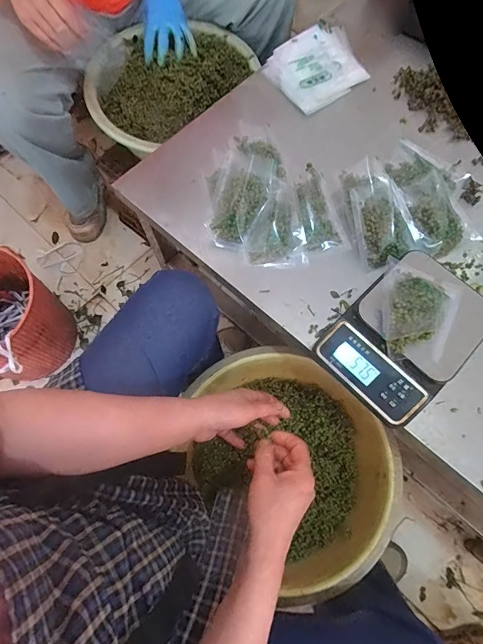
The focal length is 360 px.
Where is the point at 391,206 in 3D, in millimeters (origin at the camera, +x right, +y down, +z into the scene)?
(221, -170, 537)

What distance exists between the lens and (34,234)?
113.5 centimetres

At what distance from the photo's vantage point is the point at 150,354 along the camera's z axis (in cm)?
45.7

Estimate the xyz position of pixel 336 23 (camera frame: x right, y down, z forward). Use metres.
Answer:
(0.195, -0.613, 0.744)

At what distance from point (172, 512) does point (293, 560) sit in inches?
9.61

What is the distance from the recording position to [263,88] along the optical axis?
26.53 inches

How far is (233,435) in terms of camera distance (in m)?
0.52

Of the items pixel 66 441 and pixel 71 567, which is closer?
pixel 71 567

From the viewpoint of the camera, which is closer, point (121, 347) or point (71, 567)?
point (71, 567)

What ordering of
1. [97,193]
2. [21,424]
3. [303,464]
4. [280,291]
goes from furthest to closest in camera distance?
[97,193]
[280,291]
[303,464]
[21,424]

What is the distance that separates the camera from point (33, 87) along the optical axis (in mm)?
699

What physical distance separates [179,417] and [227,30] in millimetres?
926

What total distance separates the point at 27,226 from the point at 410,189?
1.11 meters

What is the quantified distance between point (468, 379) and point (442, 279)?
0.14 metres

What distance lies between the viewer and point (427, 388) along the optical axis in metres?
0.46

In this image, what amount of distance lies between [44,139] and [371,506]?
939mm

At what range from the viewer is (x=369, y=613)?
1.389 ft

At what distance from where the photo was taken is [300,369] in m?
0.67

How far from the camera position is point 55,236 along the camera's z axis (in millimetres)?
1118

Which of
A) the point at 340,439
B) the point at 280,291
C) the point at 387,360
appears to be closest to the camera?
the point at 387,360

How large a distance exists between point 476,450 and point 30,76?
3.159ft

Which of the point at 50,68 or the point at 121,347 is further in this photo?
the point at 50,68

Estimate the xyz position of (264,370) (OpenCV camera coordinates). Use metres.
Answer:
(0.043, 0.089, 0.671)
